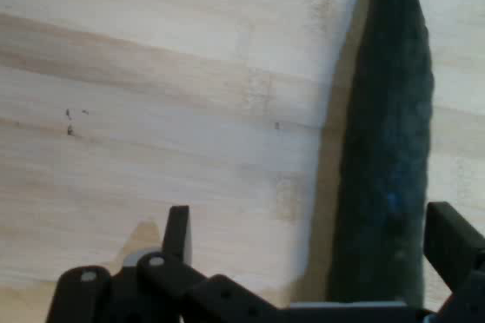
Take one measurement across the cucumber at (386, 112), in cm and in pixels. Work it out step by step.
Actual size ≈ 4.0 cm
Endpoints: (347, 109), (431, 116)
Size in the image = √((431 - 347)² + (116 - 109)²) = 84 px
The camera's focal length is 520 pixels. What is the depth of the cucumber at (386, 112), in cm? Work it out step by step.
Depth = focal length × actual size / size in the image = 520 × 4.0 / 84 = 24.8 cm
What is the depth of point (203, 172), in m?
0.233
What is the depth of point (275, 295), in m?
0.223
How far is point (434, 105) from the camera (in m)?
0.262
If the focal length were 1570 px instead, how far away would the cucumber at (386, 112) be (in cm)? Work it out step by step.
Depth = focal length × actual size / size in the image = 1570 × 4.0 / 84 = 74.8 cm
